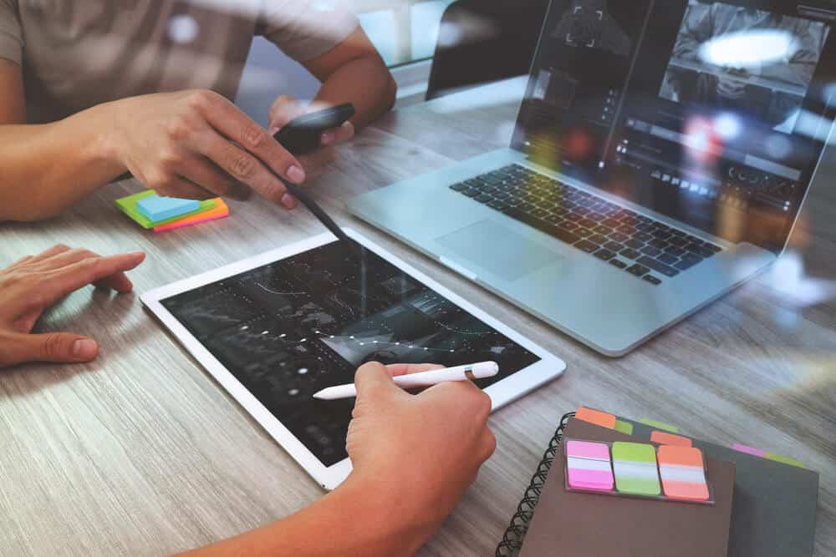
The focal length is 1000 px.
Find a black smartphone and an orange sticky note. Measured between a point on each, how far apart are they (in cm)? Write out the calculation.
Black smartphone: pixel (312, 129), depth: about 98.8 cm
Orange sticky note: pixel (197, 217), depth: about 97.3 cm
Difference in the image plane: about 14.1 cm
Depth difference = 98.8 - 97.3 = 1.5 cm
Distance = sqrt(difference in the image plane^2 + depth difference^2) = sqrt(14.1^2 + 1.5^2) = 14.2 cm
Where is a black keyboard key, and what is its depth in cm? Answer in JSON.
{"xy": [542, 225], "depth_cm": 95.8}
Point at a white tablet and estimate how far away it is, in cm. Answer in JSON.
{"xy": [333, 336], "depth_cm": 81.0}
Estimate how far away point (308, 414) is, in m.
0.742
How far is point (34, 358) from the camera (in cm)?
77.8
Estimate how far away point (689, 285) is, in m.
0.875
